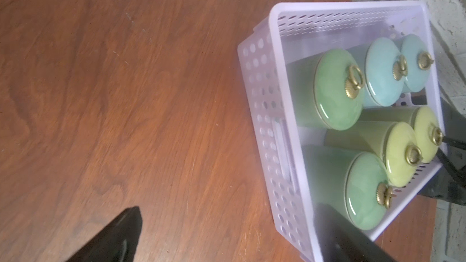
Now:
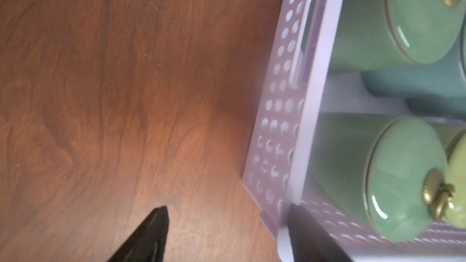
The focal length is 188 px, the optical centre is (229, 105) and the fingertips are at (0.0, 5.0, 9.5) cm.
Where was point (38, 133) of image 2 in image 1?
[2, 101]
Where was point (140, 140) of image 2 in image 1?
[98, 122]
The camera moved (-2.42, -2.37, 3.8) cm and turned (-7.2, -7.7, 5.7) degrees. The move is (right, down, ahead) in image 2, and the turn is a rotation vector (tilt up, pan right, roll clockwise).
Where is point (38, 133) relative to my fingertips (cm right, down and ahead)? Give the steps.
Same point in image 1: (2, 101)
Lens distortion: small
Without the rotation = (2, 101) rotated by (7.2, 7.7, -5.7) degrees = (55, 98)
Shift in y = 98 - 133 = -35 px
Pixels from centre = 98 - 105 = -7 px
Depth = (focal length × move down - pixels from centre × move ahead) / shift = (188 × (-2.37) - (-7) × 3.8) / (-35) = (-445.56 - (-26.6)) / (-35) = -418.96 / (-35) = 12.0 cm
Right of the camera = (x - centre x) × depth / focal length = (38 - 229) × 12.0 / 188 = -12.2 cm
Down from the camera = (y - centre y) × depth / focal length = (133 - 105) × 12.0 / 188 = 1.8 cm
Offset = (right, down, depth) - fingertips = (-12.2, 1.8, 12.0) - (0.0, 5.0, 9.5) = (-12.2, -3.2, 2.5) cm
Would closing now pinch that exact spot? no
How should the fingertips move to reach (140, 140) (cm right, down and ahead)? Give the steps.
Same point in image 1: (98, 122)
Lens distortion: small
Without the rotation = (98, 122) rotated by (7.2, 7.7, -5.7) degrees = (134, 109)
Shift in y = 109 - 140 = -31 px
Pixels from centre = 109 - 105 = 4 px
Depth = (focal length × move down - pixels from centre × move ahead) / shift = (188 × (-2.37) - 4 × 3.8) / (-31) = (-445.56 - 15.2) / (-31) = -460.76 / (-31) = 14.9 cm
Right of the camera ≈ -7.0 cm
Down from the camera ≈ 2.6 cm
Offset = (right, down, depth) - fingertips = (-7.0, 2.6, 14.9) - (0.0, 5.0, 9.5) = (-7.0, -2.4, 5.4) cm
Would closing now pinch that exact spot? no
